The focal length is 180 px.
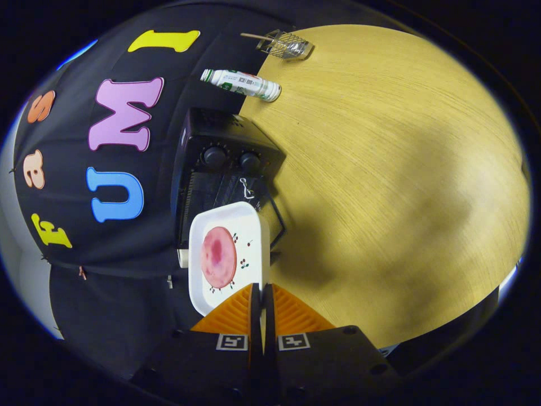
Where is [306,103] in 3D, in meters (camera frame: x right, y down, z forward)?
(0.073, -0.230, 0.316)

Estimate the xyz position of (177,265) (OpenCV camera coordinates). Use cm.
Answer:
(-58.3, 44.7, 98.8)

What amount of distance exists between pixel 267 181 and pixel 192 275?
28.4cm

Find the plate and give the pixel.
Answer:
(237, 220)

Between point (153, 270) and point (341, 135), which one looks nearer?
point (341, 135)

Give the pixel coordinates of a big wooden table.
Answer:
[395,169]

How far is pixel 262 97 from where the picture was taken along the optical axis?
0.381m

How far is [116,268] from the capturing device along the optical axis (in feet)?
2.463

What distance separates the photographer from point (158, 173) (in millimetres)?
691

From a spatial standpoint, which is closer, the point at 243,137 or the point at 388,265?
the point at 388,265

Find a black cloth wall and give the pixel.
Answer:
[84, 265]

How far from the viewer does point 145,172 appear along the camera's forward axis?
0.659 m

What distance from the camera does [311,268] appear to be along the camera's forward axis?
30.7cm

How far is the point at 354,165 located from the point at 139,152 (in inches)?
30.35

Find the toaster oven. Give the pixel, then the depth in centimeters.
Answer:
[223, 169], 30.5 centimeters

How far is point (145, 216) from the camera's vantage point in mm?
773

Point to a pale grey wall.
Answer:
(8, 237)

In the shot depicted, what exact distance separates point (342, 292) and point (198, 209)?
32.5 cm

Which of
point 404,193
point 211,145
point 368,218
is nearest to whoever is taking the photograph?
point 404,193

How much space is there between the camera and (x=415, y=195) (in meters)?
0.168

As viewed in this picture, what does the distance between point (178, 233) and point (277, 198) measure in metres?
0.245

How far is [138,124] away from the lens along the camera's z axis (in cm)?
52.3
